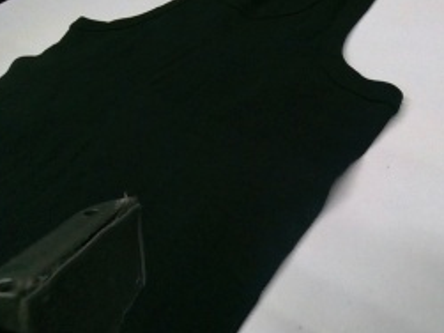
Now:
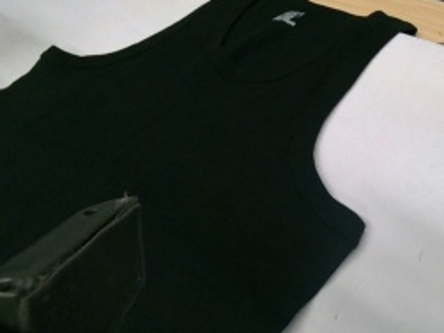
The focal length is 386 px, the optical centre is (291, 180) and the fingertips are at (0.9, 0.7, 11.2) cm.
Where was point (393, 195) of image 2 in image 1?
[425, 73]
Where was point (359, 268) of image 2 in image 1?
[402, 129]
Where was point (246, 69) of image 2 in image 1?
[267, 9]
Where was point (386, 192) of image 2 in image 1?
[418, 72]
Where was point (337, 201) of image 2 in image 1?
[373, 81]
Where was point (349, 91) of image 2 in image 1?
[368, 11]
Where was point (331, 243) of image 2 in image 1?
[373, 110]
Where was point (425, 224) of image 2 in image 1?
out of view
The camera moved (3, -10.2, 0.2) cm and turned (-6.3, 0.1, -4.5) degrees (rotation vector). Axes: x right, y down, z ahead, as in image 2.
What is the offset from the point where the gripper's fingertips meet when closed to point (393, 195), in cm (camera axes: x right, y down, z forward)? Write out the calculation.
Match in image 1: (425, 73)
Lens distortion: small
Without the rotation = (425, 73) rotated by (6.3, -0.1, 4.5) degrees = (439, 37)
Parallax in y = 37 - 195 = -158 px
Pixels from centre = 37 - 180 = -143 px
Depth = (focal length * move down - pixels from centre * move ahead) / parallax = (386 * (-10.2) - (-143) * 0.2) / (-158) = (-3937.2 - (-28.6)) / (-158) = -3908.6 / (-158) = 24.7 cm
Right of the camera = (x - centre x) * depth / focal length = (393 - 291) * 24.7 / 386 = 6.5 cm
Down from the camera = (y - centre y) * depth / focal length = (195 - 180) * 24.7 / 386 = 1.0 cm
From the fingertips = (right, down, depth) - fingertips = (6.5, 1.0, 24.7) - (0.9, 0.7, 11.2) = (5.6, 0.3, 13.5) cm
Between the fingers? no
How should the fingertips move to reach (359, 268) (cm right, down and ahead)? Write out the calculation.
Match in image 1: (402, 129)
Lens distortion: small
Without the rotation = (402, 129) rotated by (6.3, -0.1, 4.5) degrees = (409, 94)
Parallax in y = 94 - 268 = -174 px
Pixels from centre = 94 - 180 = -86 px
Depth = (focal length * move down - pixels from centre * move ahead) / parallax = (386 * (-10.2) - (-86) * 0.2) / (-174) = (-3937.2 - (-17.2)) / (-174) = -3920 / (-174) = 22.5 cm
Right of the camera = (x - centre x) * depth / focal length = (359 - 291) * 22.5 / 386 = 4.0 cm
Down from the camera = (y - centre y) * depth / focal length = (268 - 180) * 22.5 / 386 = 5.1 cm
From the fingertips = (right, down, depth) - fingertips = (4.0, 5.1, 22.5) - (0.9, 0.7, 11.2) = (3.1, 4.4, 11.3) cm
Between the fingers? no
